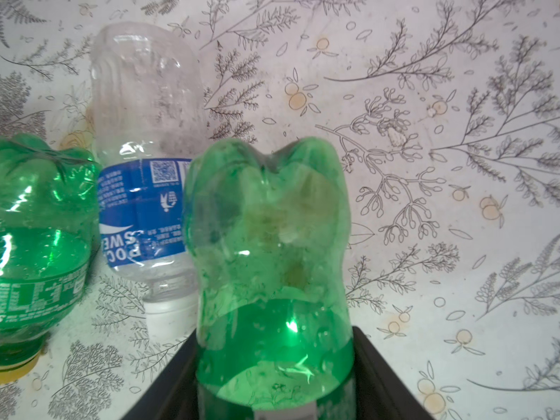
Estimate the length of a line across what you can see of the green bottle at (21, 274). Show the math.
True size ≈ 15.0 cm
Endpoints: (13, 368), (35, 136)
Size in the image = √((35 - 13)² + (368 - 136)²) = 233 px
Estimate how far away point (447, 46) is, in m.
0.158
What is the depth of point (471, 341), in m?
0.144
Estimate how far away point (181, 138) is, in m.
0.133
